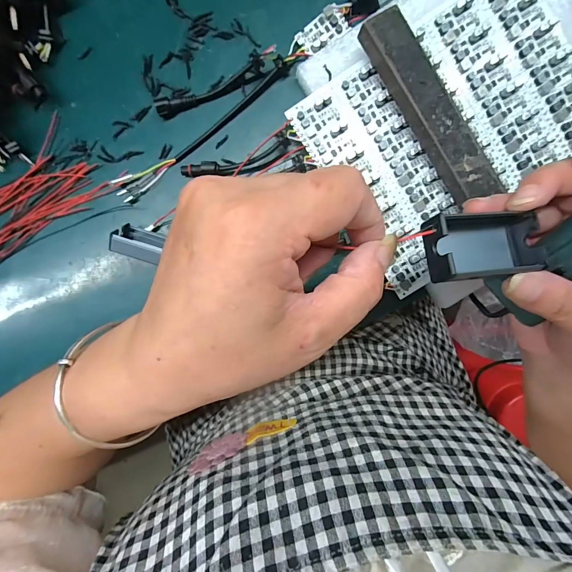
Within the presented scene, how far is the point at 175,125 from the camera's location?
27.4 cm

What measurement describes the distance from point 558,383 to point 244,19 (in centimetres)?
35.4

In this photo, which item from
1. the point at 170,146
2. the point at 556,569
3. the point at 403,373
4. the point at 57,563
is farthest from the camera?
the point at 403,373

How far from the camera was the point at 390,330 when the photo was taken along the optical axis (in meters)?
0.33

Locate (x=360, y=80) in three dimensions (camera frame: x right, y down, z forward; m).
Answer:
(0.057, -0.157, 0.249)

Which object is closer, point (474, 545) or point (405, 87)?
point (474, 545)

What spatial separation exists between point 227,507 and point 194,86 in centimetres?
30.0

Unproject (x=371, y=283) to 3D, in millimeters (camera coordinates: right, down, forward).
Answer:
(33, -1, 126)

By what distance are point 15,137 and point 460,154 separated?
0.35m

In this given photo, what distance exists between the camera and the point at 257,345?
0.11 m

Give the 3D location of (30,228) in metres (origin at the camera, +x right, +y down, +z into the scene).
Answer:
(-0.222, -0.050, 0.283)

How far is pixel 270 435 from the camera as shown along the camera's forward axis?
209 millimetres

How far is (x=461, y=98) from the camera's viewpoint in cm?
24.6

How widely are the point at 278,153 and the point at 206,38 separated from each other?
11.3 cm

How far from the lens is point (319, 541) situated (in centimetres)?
14.7

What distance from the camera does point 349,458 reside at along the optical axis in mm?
176

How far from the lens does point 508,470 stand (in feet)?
0.58

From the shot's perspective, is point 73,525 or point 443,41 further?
point 443,41

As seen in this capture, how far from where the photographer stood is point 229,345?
0.362 feet

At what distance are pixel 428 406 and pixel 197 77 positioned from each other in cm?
30.9

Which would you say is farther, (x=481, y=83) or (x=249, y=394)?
(x=249, y=394)

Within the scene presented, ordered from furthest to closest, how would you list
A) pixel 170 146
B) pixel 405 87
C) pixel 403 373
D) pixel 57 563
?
1. pixel 403 373
2. pixel 170 146
3. pixel 405 87
4. pixel 57 563

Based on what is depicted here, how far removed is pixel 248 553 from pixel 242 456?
2.13 inches
